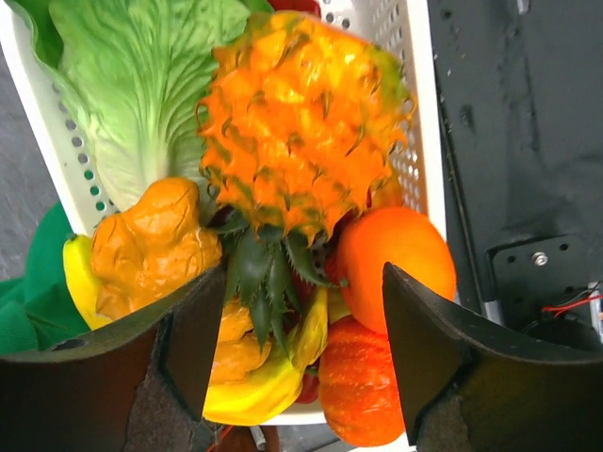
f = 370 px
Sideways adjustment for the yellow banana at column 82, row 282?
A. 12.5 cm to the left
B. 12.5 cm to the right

A.

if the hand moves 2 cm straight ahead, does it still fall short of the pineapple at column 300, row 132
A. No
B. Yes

B.

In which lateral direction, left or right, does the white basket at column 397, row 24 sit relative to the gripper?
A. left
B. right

B.

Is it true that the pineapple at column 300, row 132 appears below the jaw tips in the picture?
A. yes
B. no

B.

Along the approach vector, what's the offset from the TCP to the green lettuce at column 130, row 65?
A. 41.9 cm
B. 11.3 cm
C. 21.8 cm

B.

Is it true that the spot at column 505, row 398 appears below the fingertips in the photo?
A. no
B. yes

B.

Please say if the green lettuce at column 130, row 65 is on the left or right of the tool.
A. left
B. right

A.

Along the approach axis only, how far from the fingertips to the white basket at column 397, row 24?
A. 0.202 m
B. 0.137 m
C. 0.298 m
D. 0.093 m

B.

